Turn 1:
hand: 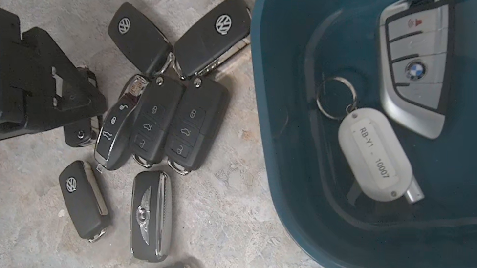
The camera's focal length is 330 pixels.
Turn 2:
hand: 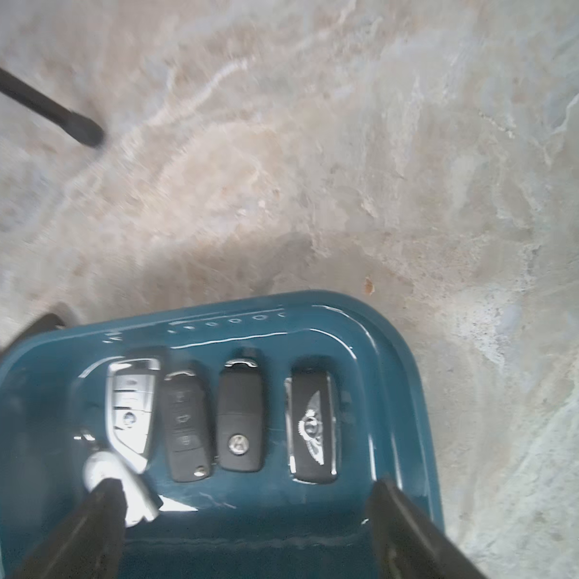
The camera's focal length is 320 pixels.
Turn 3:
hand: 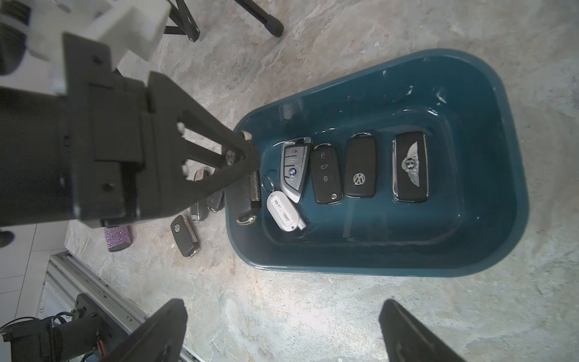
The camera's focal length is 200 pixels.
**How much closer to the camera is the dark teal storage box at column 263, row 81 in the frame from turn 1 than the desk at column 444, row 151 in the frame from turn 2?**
51mm

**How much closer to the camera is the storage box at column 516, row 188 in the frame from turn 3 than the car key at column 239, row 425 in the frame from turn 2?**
86mm

